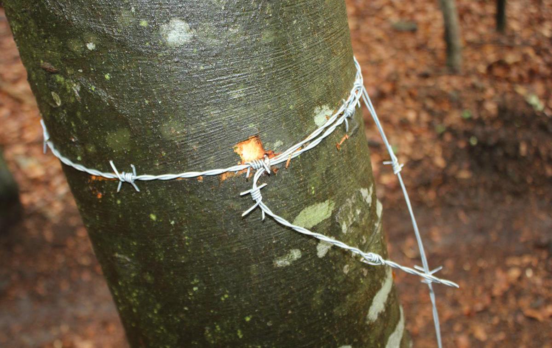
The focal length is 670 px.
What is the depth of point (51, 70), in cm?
47.7
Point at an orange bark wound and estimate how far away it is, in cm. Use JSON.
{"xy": [250, 149], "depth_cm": 48.0}
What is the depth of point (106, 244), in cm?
52.4
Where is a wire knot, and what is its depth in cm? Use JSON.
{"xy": [254, 198], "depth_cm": 48.3}
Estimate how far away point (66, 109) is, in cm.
48.2
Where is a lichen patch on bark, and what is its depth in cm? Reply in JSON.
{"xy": [380, 298], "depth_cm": 57.1}
